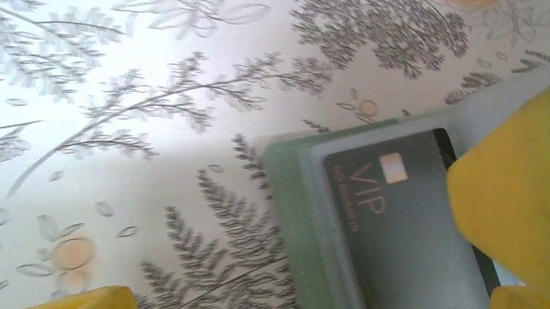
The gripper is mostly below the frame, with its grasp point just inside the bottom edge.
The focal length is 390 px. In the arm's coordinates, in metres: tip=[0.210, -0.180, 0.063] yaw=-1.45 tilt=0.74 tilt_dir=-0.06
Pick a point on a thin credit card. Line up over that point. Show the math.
Thin credit card: pixel (425, 280)
Spot straight below the gripper: (306, 291)
Gap right in the picture ≈ 0.044 m
Gap up in the picture ≈ 0.003 m
Picture right, in the arm's axes = (cos(yaw), sin(yaw)) = (cos(-1.45), sin(-1.45)) = (0.121, -0.993)
Picture up, in the arm's axes = (-sin(yaw), cos(yaw)) = (0.993, 0.121)
Move = gap right * picture right + gap up * picture up = 0.044 * (0.121, -0.993) + 0.003 * (0.993, 0.121) = (0.008, -0.043) m
New position = tip + move = (0.210, -0.180) + (0.008, -0.043) = (0.218, -0.223) m
Length of the move = sqrt(0.008^2 + (-0.043)^2) = 0.044 m
Lined up before moving (within 0.02 m)? 0.044 >= 0.02, so no
